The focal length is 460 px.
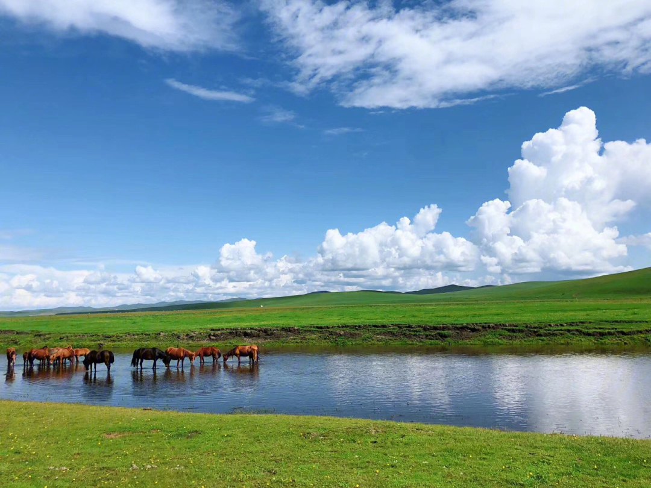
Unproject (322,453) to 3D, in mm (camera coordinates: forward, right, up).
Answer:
(14117, -83, -6389)

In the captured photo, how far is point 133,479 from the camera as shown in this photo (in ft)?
40.2

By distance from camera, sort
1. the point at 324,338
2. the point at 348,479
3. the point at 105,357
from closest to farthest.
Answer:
the point at 348,479 → the point at 105,357 → the point at 324,338

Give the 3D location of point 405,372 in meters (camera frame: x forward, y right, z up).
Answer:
(32.75, 5.69, -9.06)

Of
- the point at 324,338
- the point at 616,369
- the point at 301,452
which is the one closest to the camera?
the point at 301,452

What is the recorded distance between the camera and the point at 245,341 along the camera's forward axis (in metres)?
54.3

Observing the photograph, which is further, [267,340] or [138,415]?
[267,340]

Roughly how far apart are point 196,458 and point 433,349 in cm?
3496

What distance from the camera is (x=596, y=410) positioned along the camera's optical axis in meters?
20.9

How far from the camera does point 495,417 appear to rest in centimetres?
2034

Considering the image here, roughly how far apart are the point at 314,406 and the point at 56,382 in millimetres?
21211

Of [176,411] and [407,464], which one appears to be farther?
[176,411]

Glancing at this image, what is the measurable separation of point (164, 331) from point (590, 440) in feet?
178

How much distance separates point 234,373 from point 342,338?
766 inches

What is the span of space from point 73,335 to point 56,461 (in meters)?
51.3

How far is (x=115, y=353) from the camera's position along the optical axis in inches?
1944

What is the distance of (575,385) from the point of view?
87.0 ft

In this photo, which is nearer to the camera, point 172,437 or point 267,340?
point 172,437

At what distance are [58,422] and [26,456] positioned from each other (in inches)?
193

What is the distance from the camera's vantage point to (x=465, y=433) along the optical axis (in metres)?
16.0

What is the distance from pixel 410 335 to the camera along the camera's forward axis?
2050 inches

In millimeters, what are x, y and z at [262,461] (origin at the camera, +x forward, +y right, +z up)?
(13461, -1832, -6337)

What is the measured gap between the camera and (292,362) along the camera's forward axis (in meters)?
39.1
